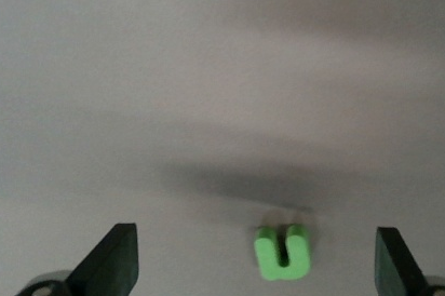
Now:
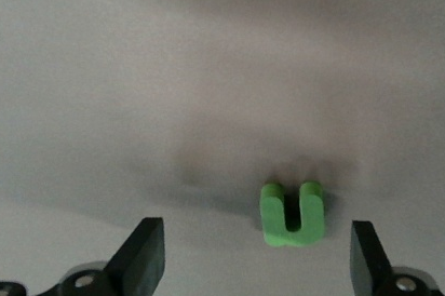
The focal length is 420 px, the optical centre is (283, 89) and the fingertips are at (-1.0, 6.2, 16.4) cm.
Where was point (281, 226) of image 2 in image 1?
[273, 262]
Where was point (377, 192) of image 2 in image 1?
[358, 216]
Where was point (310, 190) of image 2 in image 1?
[295, 232]
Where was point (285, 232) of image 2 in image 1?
[278, 267]
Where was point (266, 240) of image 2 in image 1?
[262, 275]
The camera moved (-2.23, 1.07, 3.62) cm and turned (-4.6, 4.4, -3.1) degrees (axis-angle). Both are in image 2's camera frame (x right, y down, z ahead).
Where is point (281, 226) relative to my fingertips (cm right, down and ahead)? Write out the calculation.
Match in image 1: (273, 262)
Lens distortion: small
Corrected for the turn = (273, 262) rotated by (4.6, -4.4, 3.1) degrees = (233, 223)
Shift in x = 233 - 281 = -48 px
Pixels from centre = 233 - 283 = -50 px
Depth = (focal length * move right - pixels from centre * move ahead) / shift = (420 * (-2.23) - (-50) * 3.62) / (-48) = (-936.6 - (-181)) / (-48) = -755.6 / (-48) = 15.7 cm
Right of the camera = (x - centre x) * depth / focal length = (281 - 283) * 15.7 / 420 = -0.1 cm
Down from the camera = (y - centre y) * depth / focal length = (226 - 89) * 15.7 / 420 = 5.1 cm
Offset = (right, down, depth) - fingertips = (-0.1, 5.1, 15.7) - (-1.0, 6.2, 16.4) = (0.9, -1.1, -0.7) cm
Between the fingers? maybe
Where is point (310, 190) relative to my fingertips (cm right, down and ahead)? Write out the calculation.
Match in image 1: (295, 232)
Lens distortion: small
Corrected for the turn = (295, 232) rotated by (4.6, -4.4, 3.1) degrees = (256, 195)
Shift in x = 256 - 310 = -54 px
Pixels from centre = 256 - 283 = -27 px
Depth = (focal length * move right - pixels from centre * move ahead) / shift = (420 * (-2.23) - (-27) * 3.62) / (-54) = (-936.6 - (-97.74)) / (-54) = -838.86 / (-54) = 15.5 cm
Right of the camera = (x - centre x) * depth / focal length = (310 - 283) * 15.5 / 420 = 1.0 cm
Down from the camera = (y - centre y) * depth / focal length = (190 - 89) * 15.5 / 420 = 3.7 cm
Offset = (right, down, depth) - fingertips = (1.0, 3.7, 15.5) - (-1.0, 6.2, 16.4) = (2.0, -2.5, -0.9) cm
Between the fingers? no
